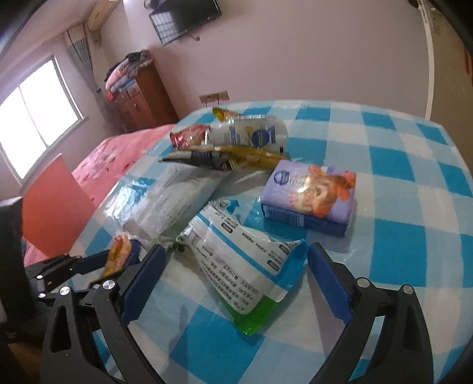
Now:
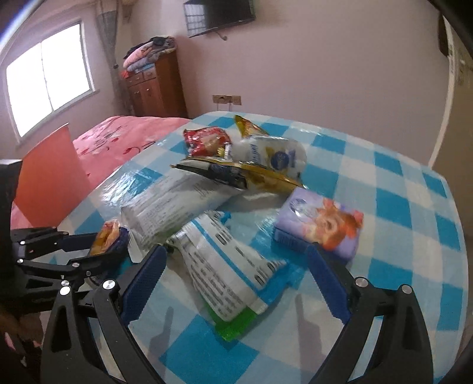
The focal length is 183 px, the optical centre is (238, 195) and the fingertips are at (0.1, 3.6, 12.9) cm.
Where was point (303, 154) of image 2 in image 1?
[283, 127]
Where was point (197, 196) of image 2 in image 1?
[191, 187]
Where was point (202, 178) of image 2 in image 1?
[190, 168]
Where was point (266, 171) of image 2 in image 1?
[247, 149]
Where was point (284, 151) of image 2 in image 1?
[264, 129]
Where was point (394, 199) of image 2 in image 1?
[390, 154]
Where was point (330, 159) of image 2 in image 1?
[316, 128]
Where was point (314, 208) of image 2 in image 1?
[300, 177]
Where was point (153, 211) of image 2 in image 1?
[153, 214]
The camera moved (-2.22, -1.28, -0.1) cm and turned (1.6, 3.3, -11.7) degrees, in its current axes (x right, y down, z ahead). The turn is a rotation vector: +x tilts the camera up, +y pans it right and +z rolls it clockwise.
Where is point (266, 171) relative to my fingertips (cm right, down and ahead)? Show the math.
Same point in image 1: (247, 149)
Lens distortion: small
With the camera's turn undone = (247, 149) rotated by (-1.6, -3.3, 11.7) degrees = (245, 156)
Disparity in x = 245 - 266 = -21 px
Pixels from centre = 245 - 238 = 7 px
Depth = (focal length * move right - pixels from centre * move ahead) / disparity = (183 * (-2.22) - 7 * (-0.1)) / (-21) = (-406.26 - (-0.7)) / (-21) = -405.56 / (-21) = 19.3 cm
Right of the camera = (x - centre x) * depth / focal length = (266 - 238) * 19.3 / 183 = 3.0 cm
Down from the camera = (y - centre y) * depth / focal length = (171 - 195) * 19.3 / 183 = -2.5 cm
From the fingertips = (right, down, depth) - fingertips = (3.0, -2.5, 19.3) - (0.1, 3.6, 12.9) = (2.9, -6.1, 6.4) cm
Between the fingers? no
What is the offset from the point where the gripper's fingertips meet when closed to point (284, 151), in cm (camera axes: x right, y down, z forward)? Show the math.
Same point in image 1: (264, 129)
Lens distortion: small
With the camera's turn undone = (264, 129) rotated by (-1.6, -3.3, 11.7) degrees = (265, 141)
Disparity in x = 265 - 284 = -19 px
Pixels from centre = 265 - 238 = 27 px
Depth = (focal length * move right - pixels from centre * move ahead) / disparity = (183 * (-2.22) - 27 * (-0.1)) / (-19) = (-406.26 - (-2.7)) / (-19) = -403.56 / (-19) = 21.2 cm
Right of the camera ≈ 5.6 cm
Down from the camera ≈ -5.3 cm
From the fingertips = (right, down, depth) - fingertips = (5.6, -5.3, 21.2) - (0.1, 3.6, 12.9) = (5.5, -8.9, 8.3) cm
Between the fingers? no
